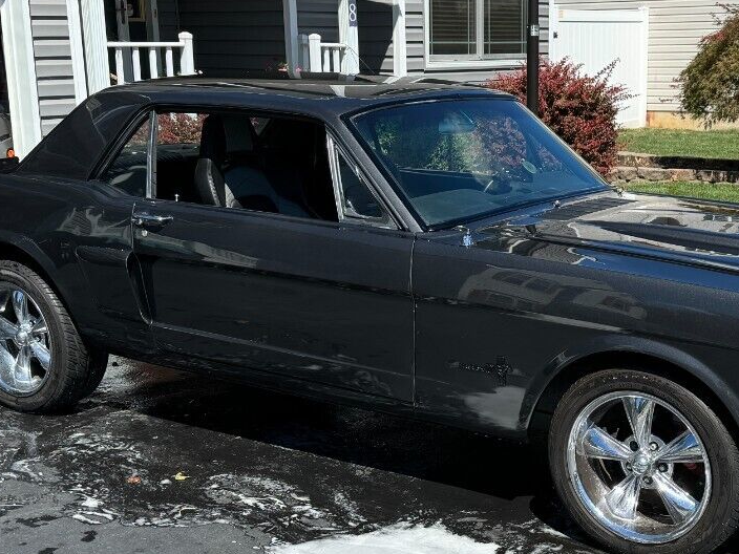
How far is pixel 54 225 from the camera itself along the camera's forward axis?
575 centimetres

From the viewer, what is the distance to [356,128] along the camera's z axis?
4989mm

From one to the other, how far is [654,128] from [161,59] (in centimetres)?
1117

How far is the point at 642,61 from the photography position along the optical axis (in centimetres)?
2298

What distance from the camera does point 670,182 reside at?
1383 cm

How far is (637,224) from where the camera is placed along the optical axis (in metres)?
4.79

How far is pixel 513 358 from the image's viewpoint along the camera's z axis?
14.4 ft

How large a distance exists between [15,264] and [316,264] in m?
1.87

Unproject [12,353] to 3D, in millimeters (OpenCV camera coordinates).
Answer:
(-1730, 377, 6204)

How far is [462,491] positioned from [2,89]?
9.27 m

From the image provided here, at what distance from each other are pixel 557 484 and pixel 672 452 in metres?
0.47

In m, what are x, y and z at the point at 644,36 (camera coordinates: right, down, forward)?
(5.20, -4.56, 22.86)

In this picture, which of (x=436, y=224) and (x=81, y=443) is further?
(x=81, y=443)

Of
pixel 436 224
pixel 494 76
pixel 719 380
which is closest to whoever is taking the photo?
pixel 719 380

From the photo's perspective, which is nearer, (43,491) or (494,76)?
(43,491)

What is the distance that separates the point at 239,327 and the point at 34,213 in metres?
1.31

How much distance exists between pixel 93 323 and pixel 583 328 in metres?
2.48

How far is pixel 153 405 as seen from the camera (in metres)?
6.23

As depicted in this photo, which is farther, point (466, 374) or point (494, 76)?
point (494, 76)

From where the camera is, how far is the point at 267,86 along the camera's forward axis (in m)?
5.52

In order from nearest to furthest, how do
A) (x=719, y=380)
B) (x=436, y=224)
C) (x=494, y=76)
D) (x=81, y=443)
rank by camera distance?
1. (x=719, y=380)
2. (x=436, y=224)
3. (x=81, y=443)
4. (x=494, y=76)

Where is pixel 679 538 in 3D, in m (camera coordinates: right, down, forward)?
(1.07, 0.90, 4.10)

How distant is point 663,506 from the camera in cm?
423
